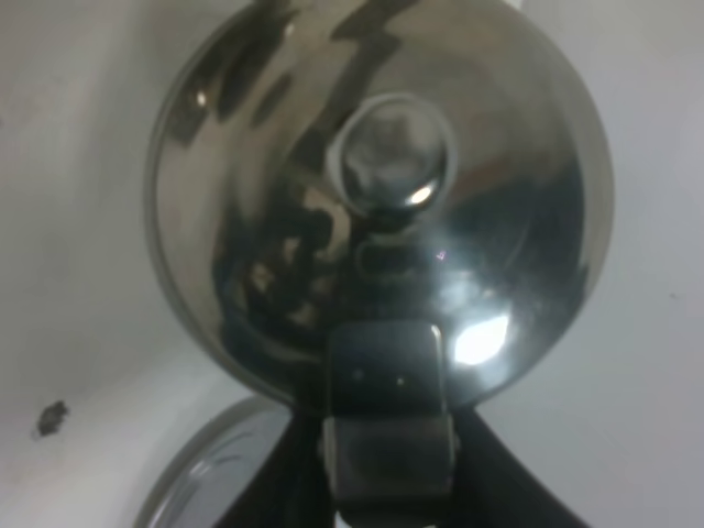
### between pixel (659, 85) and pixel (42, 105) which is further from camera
pixel (659, 85)

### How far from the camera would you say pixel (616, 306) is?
approx. 0.401 m

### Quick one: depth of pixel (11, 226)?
approx. 0.148 m

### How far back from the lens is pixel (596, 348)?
approx. 0.413 m

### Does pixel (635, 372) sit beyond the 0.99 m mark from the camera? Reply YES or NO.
NO

